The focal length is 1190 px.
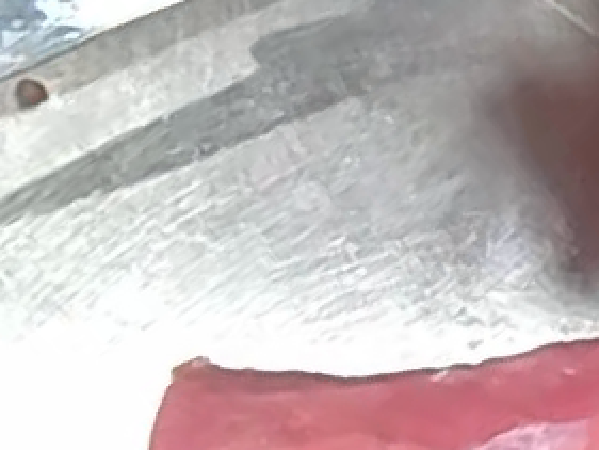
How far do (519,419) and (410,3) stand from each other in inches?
8.17

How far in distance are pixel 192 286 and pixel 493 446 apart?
0.543ft

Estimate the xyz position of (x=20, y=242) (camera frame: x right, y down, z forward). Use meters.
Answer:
(-0.125, 0.006, 0.582)

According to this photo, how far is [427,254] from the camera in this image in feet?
1.788

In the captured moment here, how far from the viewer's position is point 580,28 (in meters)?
0.548

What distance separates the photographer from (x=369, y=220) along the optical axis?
1.813 ft

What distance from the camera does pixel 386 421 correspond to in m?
0.490

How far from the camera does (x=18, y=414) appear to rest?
1.868 ft

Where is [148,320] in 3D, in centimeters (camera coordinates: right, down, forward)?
(-6.6, 4.2, 56.5)

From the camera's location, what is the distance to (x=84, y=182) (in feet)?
1.911

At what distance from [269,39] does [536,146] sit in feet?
0.453

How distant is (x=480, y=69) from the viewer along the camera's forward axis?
0.556 metres

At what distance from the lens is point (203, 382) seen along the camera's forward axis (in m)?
0.524

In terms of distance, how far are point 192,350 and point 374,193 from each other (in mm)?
106

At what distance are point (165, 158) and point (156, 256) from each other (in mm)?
46

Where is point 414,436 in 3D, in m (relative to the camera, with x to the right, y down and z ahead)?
(0.046, 0.083, 0.481)

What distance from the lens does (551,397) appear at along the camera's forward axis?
482mm
